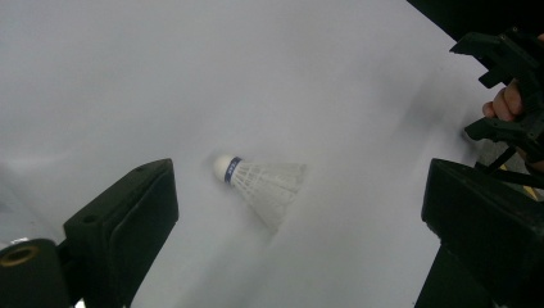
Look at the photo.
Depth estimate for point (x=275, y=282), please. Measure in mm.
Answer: 245 millimeters
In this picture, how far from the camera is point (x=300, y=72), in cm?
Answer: 34.5 centimeters
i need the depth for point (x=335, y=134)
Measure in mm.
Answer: 325 millimeters
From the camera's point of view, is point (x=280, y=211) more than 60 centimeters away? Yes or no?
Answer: no
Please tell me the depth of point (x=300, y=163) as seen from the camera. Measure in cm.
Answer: 29.6 centimeters
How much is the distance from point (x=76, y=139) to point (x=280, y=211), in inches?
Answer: 7.6 inches
